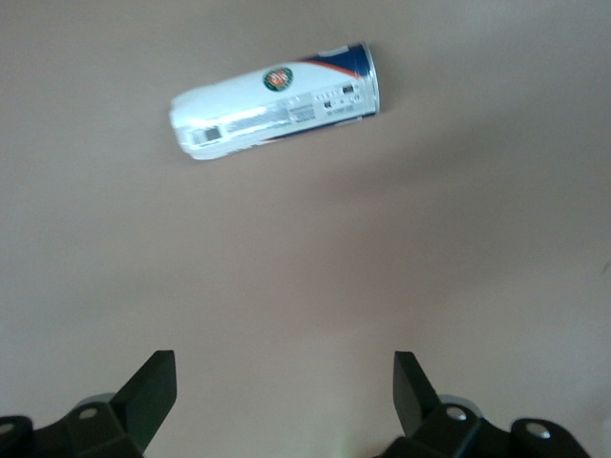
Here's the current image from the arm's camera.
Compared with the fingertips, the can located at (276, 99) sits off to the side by 2.1 cm left.
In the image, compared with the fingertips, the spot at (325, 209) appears higher.
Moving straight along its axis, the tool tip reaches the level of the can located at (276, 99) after 21.0 cm.
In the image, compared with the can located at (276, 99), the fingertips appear lower.
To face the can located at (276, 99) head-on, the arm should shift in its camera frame up.
